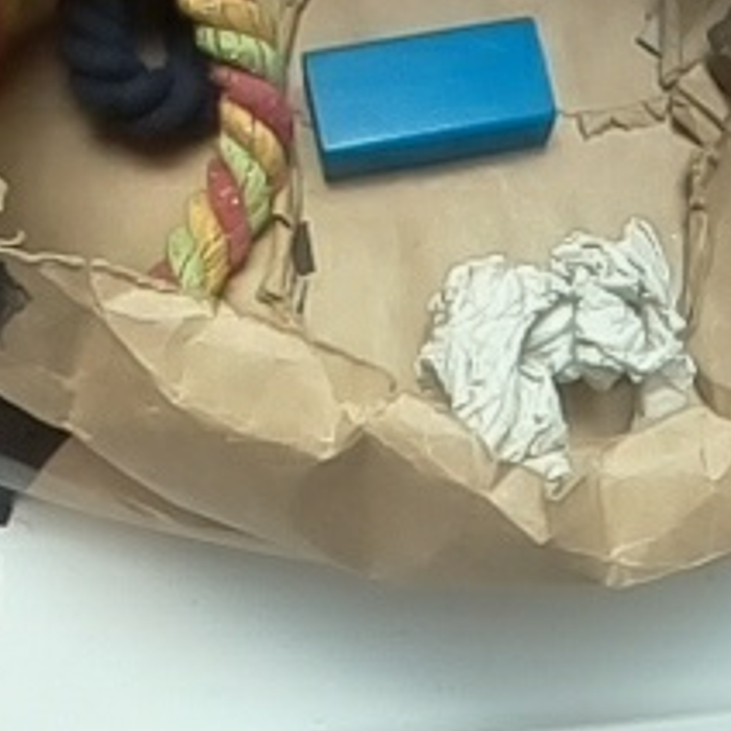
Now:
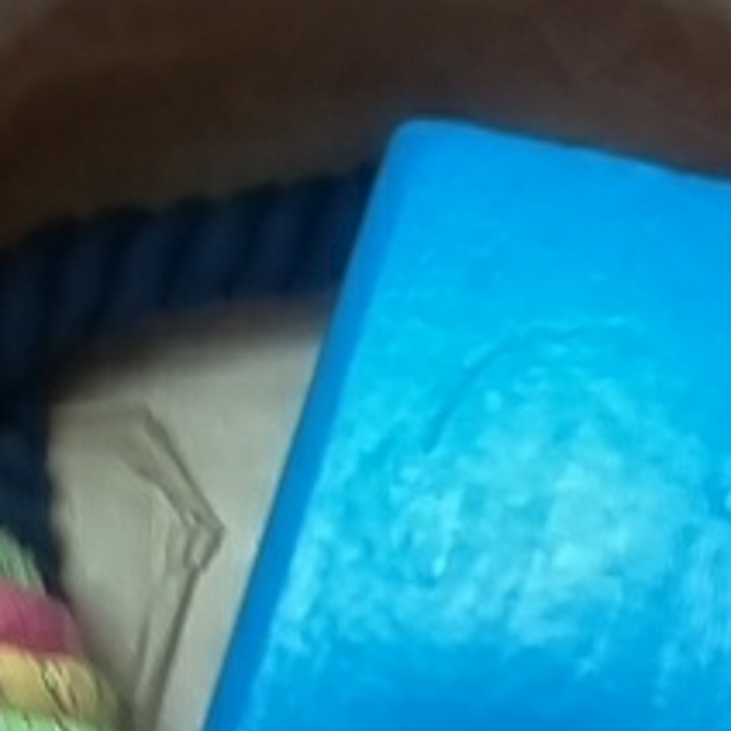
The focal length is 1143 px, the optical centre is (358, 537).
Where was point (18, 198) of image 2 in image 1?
out of view
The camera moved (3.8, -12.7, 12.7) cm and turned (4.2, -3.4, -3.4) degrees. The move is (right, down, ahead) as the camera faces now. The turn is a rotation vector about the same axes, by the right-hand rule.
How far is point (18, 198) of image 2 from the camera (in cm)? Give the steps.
In image 1: out of view, so can't triangulate
Depth by eye ≈ 17.4 cm
